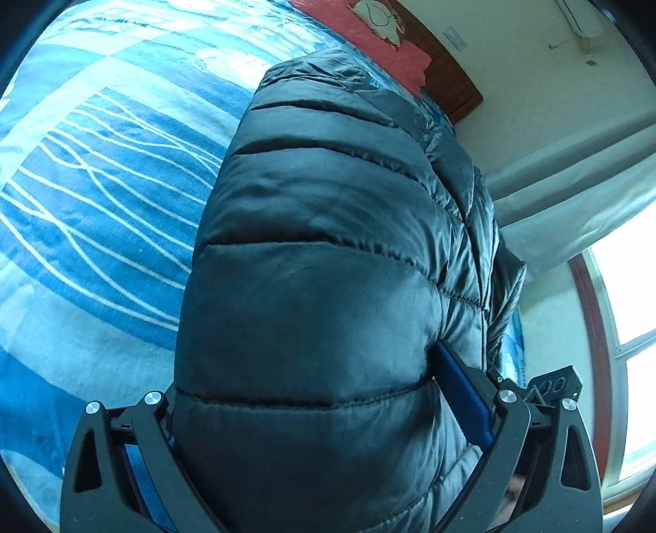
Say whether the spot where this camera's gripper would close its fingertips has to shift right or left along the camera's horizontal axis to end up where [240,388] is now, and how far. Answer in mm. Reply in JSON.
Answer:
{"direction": "left", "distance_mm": 25}

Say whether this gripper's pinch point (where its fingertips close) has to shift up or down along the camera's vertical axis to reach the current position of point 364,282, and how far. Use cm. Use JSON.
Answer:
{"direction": "up", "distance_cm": 3.2}

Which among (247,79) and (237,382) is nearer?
(237,382)

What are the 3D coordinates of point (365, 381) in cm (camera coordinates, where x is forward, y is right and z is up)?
(7.3, 1.0, -3.3)

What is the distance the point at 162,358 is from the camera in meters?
0.12

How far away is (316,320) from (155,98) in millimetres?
250

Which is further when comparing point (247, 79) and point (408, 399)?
point (247, 79)

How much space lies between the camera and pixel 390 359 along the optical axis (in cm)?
8.2

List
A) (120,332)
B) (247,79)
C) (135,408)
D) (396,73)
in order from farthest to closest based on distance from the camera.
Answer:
(396,73)
(247,79)
(120,332)
(135,408)

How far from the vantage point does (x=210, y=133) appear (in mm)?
186

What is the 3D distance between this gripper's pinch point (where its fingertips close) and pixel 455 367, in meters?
0.07

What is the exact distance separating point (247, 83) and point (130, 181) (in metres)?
0.17

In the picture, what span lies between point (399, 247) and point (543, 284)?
34.55 inches

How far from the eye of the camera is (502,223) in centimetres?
73.2

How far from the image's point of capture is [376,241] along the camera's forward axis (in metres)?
0.09

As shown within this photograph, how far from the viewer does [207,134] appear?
0.18 m

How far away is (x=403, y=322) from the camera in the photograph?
0.09 meters

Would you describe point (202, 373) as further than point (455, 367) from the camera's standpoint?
No

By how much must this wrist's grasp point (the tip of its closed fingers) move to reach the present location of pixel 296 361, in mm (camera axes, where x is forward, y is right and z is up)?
(-64, -10, 11)

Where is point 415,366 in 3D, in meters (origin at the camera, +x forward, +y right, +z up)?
(0.090, 0.032, -0.036)

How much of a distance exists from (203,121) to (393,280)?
226 millimetres

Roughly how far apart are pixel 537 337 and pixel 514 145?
3.043 feet

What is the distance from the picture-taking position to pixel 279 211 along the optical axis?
0.08m

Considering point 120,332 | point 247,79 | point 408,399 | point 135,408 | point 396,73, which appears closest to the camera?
point 135,408

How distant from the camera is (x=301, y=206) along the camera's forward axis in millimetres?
84

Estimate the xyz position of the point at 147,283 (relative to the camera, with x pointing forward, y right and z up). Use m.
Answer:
(0.129, -0.118, -0.005)

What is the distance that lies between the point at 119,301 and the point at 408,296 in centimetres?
16.1
